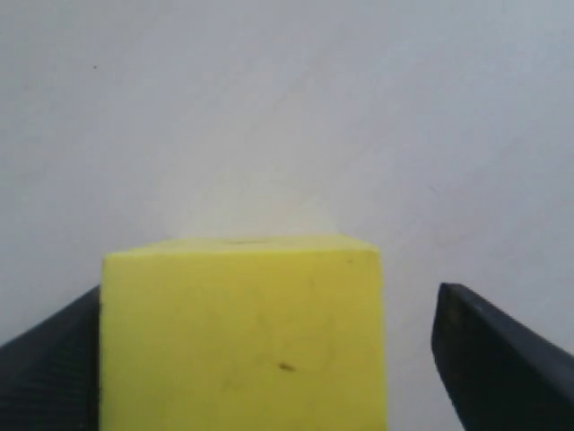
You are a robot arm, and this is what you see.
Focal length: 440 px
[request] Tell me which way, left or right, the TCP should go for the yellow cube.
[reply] To bring the tool in line with the yellow cube, nudge it left.
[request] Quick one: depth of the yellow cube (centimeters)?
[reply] The range from the camera to the yellow cube is 9.1 cm.
